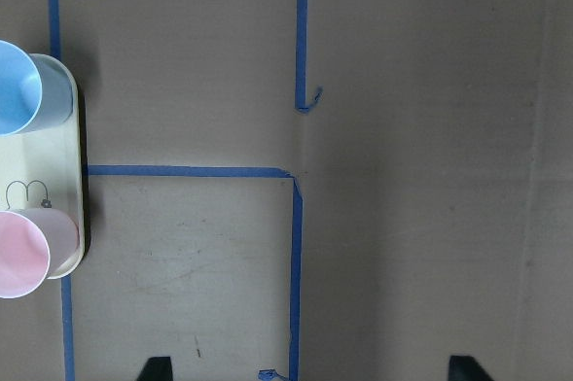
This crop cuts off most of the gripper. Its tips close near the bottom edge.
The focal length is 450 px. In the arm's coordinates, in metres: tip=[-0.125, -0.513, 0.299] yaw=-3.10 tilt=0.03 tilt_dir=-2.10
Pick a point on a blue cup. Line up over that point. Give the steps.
Blue cup: at (1, 86)
Spot straight below the gripper: (289, 233)
Gap right in the picture ≈ -0.266 m
Gap up in the picture ≈ 0.150 m
Picture right, in the arm's axes = (cos(yaw), sin(yaw)) = (cos(-3.10), sin(-3.10)) = (-0.999, -0.042)
Picture up, in the arm's axes = (-sin(yaw), cos(yaw)) = (0.042, -0.999)
Move = gap right · picture right + gap up · picture up = -0.266 · (-0.999, -0.042) + 0.150 · (0.042, -0.999) = (0.272, -0.139) m
Goal = tip + move = (-0.125, -0.513) + (0.272, -0.139) = (0.147, -0.652) m
Length of the move = √(0.272² + (-0.139)²) = 0.305 m
Lined up before the move (within 0.02 m)? 0.305 ≥ 0.02, so no
